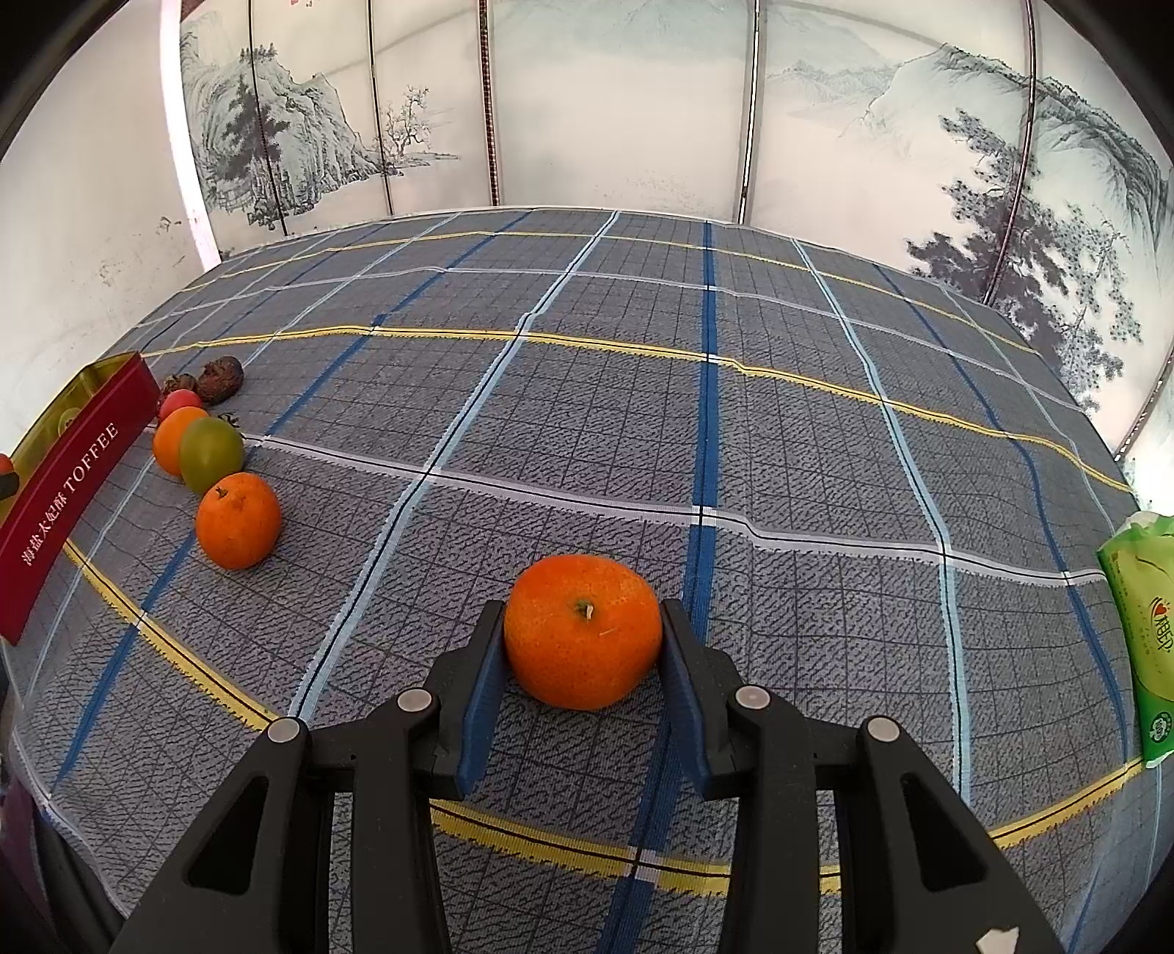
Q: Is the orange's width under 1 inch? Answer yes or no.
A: no
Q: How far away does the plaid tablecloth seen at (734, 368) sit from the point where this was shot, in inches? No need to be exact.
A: 9
